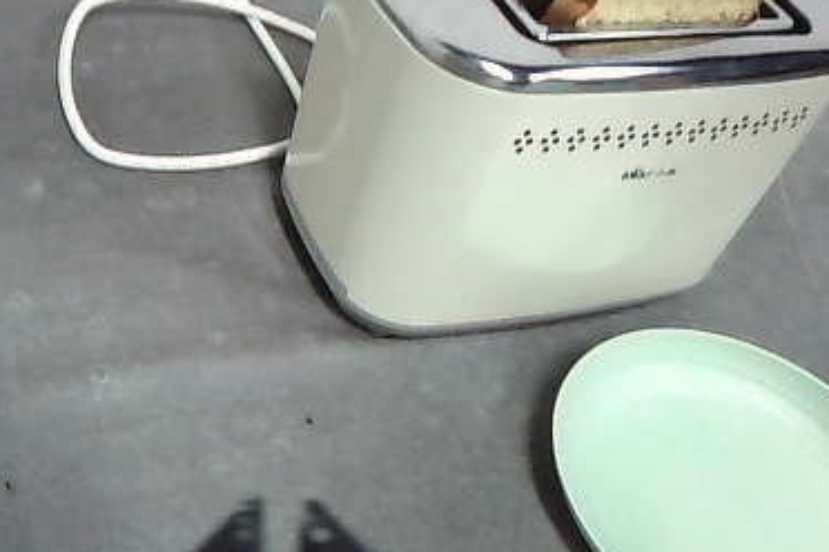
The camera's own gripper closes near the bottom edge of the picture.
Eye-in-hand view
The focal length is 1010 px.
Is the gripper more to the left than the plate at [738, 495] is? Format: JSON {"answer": true}
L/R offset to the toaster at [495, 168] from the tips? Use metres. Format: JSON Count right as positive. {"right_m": 0.093}
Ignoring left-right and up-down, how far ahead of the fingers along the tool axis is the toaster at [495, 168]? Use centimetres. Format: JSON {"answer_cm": 32.3}
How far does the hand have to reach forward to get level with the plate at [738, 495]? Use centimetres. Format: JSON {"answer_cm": 33.4}
